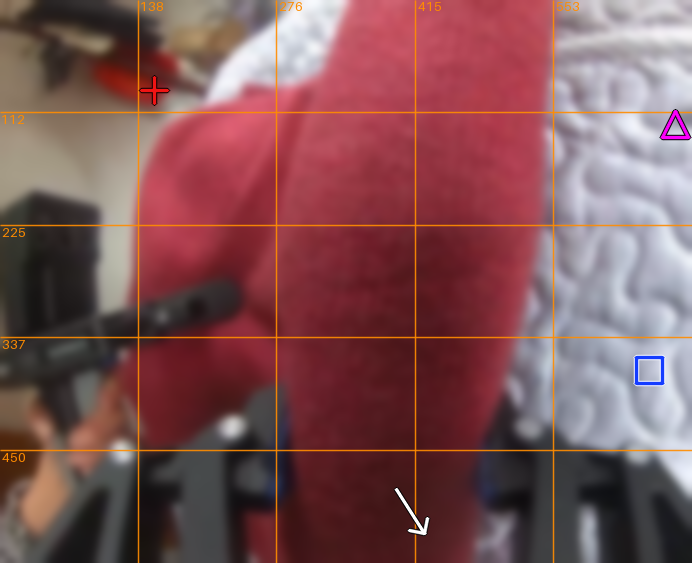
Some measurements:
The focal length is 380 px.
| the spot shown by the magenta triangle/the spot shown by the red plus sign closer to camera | spot shown by the magenta triangle |
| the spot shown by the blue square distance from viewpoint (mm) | 97 |
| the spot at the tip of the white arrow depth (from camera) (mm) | 84 |
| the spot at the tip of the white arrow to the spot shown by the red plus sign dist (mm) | 2104 |
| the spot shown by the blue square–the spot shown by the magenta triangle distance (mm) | 88 |
